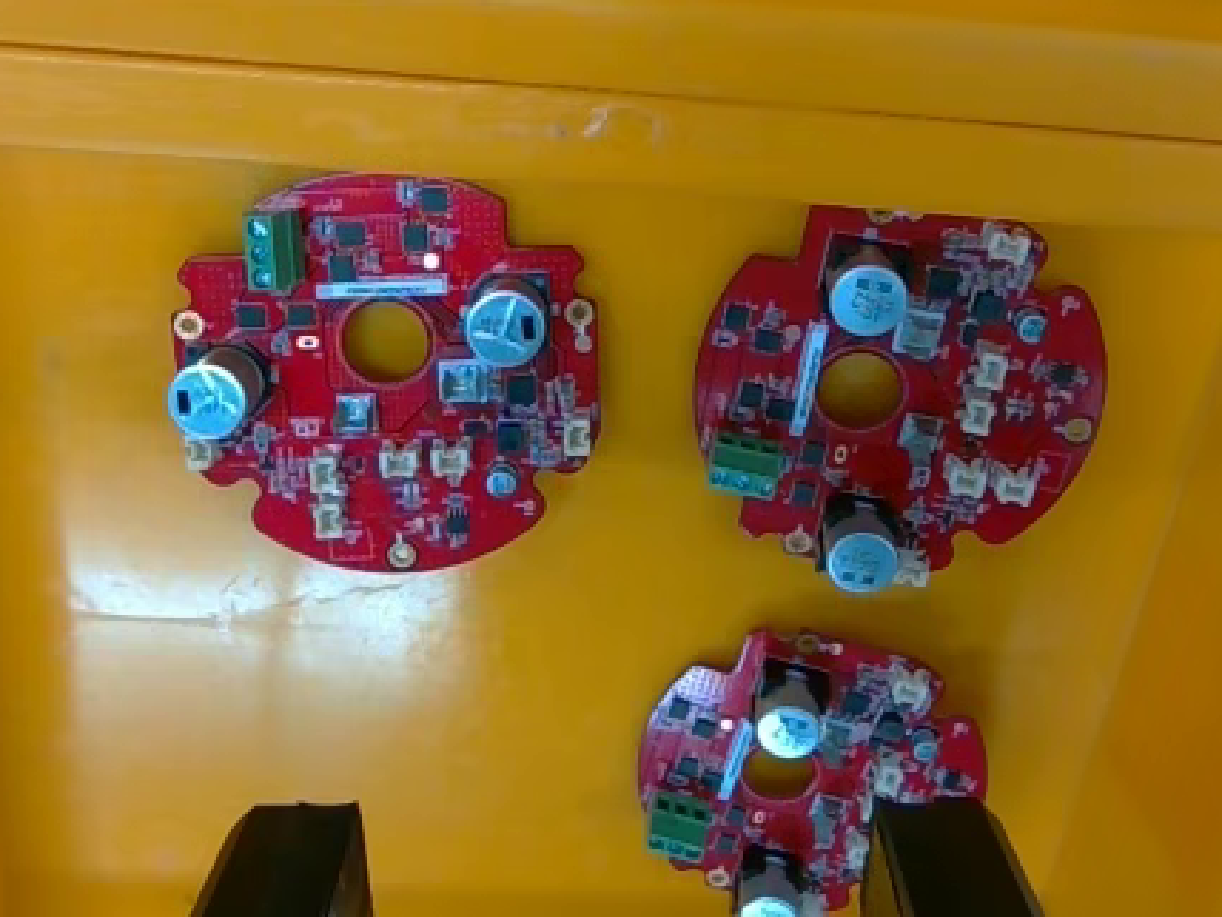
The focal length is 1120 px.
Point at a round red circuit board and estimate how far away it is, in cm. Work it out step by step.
Position in the image: (454, 459)
Opposite edges: (180, 373), (596, 373)
Size in pixels = 596 - 180 = 416 px
True size: about 8.7 cm
Depth = focal length * true size / size in pixels = 1120 * 8.7 / 416 = 23.4 cm
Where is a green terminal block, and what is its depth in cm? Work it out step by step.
Position in the image: (274, 252)
Opposite edges: (274, 212), (274, 291)
Size in pixels = 291 - 212 = 79 px
True size: about 1.7 cm
Depth = focal length * true size / size in pixels = 1120 * 1.7 / 79 = 24.1 cm
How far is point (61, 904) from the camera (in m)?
0.32
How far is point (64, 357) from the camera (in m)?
0.25
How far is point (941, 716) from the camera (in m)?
0.28
